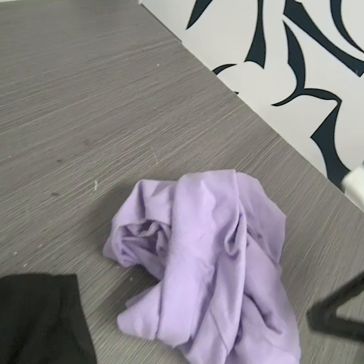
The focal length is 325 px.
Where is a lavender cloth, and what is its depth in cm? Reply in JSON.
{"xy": [210, 268], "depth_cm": 30.5}
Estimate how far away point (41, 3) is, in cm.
53.0
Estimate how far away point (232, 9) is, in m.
0.595
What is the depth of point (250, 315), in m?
0.287
